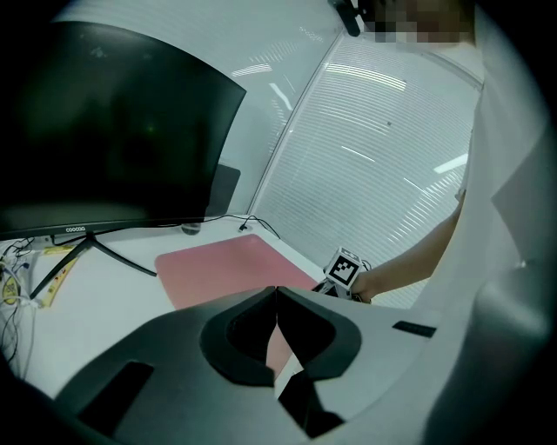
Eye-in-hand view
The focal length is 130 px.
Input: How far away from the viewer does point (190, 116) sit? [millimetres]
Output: 187 millimetres
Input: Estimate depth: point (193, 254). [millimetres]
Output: 358 millimetres
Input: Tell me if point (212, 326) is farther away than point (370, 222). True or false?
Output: false
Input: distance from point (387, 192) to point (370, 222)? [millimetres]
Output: 162 millimetres
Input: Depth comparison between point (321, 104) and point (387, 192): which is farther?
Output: point (321, 104)
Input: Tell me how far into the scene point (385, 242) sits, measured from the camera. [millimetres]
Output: 511 millimetres
